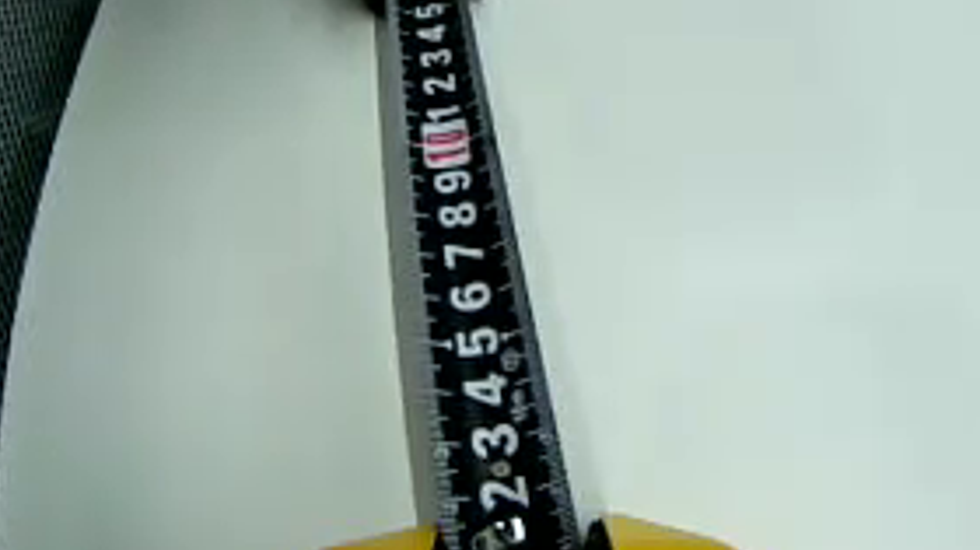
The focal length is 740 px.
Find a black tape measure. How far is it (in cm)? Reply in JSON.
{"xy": [509, 523], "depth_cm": 11.3}
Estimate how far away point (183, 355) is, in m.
0.150
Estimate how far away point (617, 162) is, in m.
0.178
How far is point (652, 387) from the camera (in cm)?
14.3
